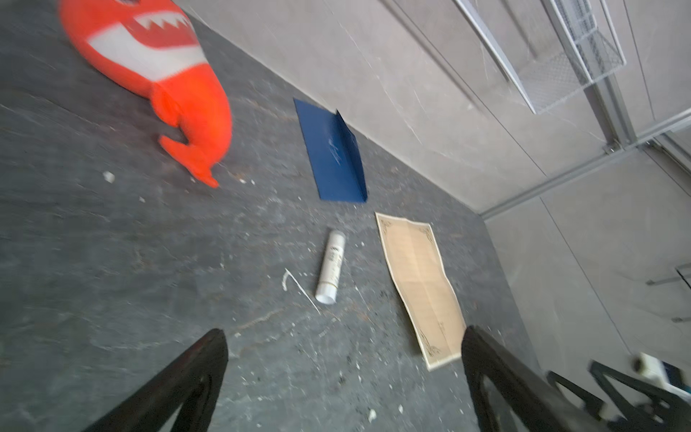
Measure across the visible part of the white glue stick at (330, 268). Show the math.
Actual span ≈ 9.9 cm
Edge pixels: (324, 304), (337, 230)
Span in pixels = √((337 − 324)² + (304 − 230)²) = 75 px
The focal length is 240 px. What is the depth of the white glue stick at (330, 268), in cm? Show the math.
Depth = focal length × actual span / span in pixels = 240 × 9.9 / 75 = 31.7 cm
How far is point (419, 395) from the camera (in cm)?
35.3
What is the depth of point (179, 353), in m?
0.211
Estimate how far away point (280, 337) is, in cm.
26.8
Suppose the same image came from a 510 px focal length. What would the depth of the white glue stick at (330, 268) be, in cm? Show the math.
Depth = focal length × actual span / span in pixels = 510 × 9.9 / 75 = 67.3 cm
